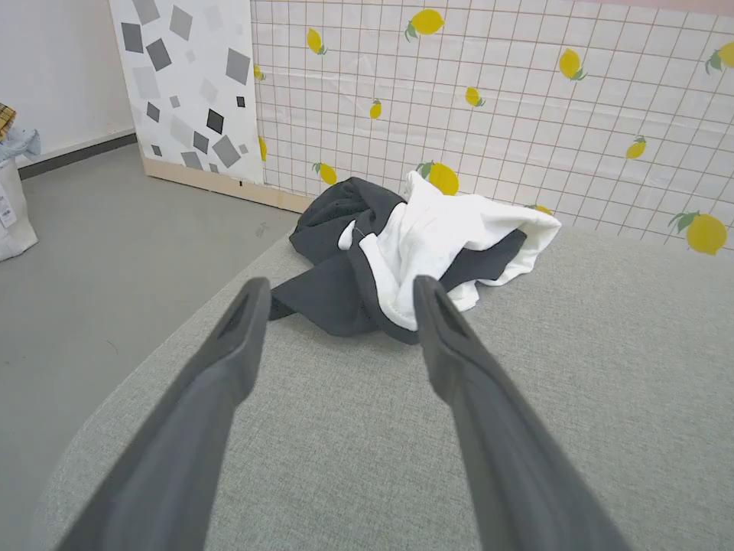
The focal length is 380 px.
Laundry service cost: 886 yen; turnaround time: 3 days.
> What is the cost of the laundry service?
The laundry service costs 886 yen.
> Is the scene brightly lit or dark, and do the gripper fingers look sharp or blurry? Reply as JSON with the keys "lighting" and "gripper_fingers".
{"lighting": "bright", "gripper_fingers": "blurry"}
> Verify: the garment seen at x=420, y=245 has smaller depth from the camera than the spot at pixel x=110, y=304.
yes
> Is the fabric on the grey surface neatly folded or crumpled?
Crumpled in a heap
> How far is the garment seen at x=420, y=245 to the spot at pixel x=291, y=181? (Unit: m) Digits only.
0.986
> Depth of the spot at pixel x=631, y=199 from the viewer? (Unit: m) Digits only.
0.901
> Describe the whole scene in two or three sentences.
Two dark gripper fingers reach over a grey textured surface where black and white cloth lies. Behind it is a white panel with a grid and yellow lemons, next to another with grey and black squares. A grey floor and part of a pale bag can be seen on the left.
